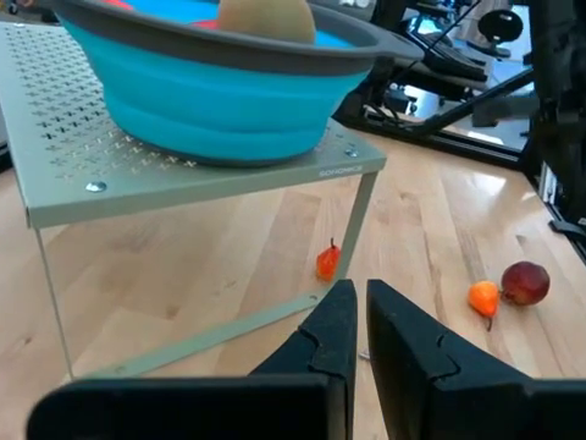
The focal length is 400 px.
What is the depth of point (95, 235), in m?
0.380
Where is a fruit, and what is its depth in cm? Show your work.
Location: (526, 276)
Endpoints: (525, 262), (525, 304)
Size in the image = 304 - 262 = 42 px
Physical size ≈ 4.5 cm
Distance from the camera = focal length * physical size / size in the image = 400 * 4.5 / 42 = 42.9 cm
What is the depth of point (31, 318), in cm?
29.5
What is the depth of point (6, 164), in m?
0.443
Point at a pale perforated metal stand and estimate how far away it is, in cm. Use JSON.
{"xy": [92, 175], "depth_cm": 20.3}
